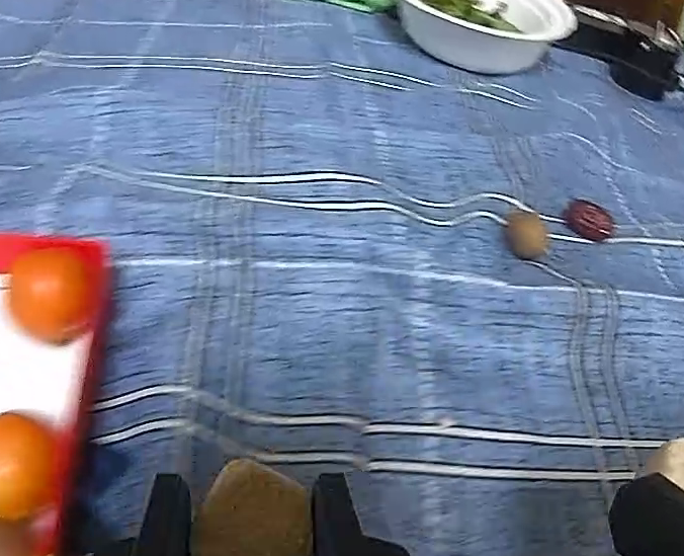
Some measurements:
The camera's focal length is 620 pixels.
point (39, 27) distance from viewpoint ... 41 centimetres.
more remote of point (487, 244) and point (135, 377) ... Point (487, 244).
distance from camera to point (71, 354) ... 20 centimetres.
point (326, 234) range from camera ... 27 centimetres.
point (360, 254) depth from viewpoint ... 27 centimetres.
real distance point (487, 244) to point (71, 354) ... 19 centimetres.
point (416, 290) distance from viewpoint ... 26 centimetres.
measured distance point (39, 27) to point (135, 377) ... 35 centimetres.
